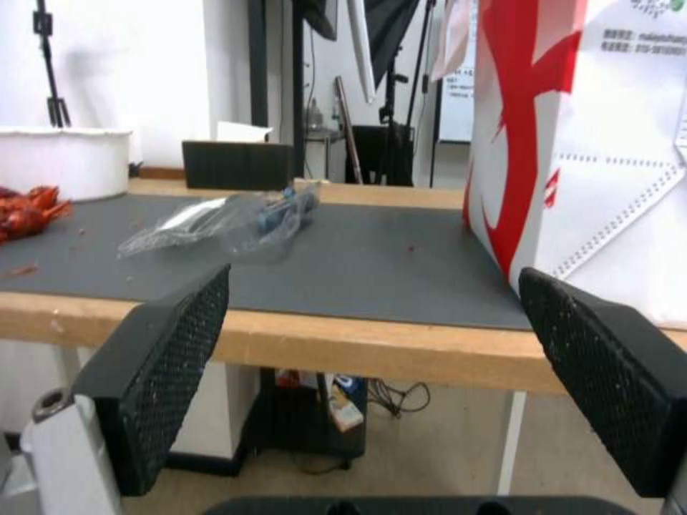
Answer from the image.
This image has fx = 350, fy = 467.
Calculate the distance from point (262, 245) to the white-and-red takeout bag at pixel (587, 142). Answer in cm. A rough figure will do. 34cm
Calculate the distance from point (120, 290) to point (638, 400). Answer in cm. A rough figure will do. 36cm
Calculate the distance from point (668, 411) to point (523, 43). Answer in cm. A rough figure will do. 30cm
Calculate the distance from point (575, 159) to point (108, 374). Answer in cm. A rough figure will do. 31cm
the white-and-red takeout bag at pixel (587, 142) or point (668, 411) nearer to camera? point (668, 411)
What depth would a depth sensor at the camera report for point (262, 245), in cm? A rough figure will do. 43cm
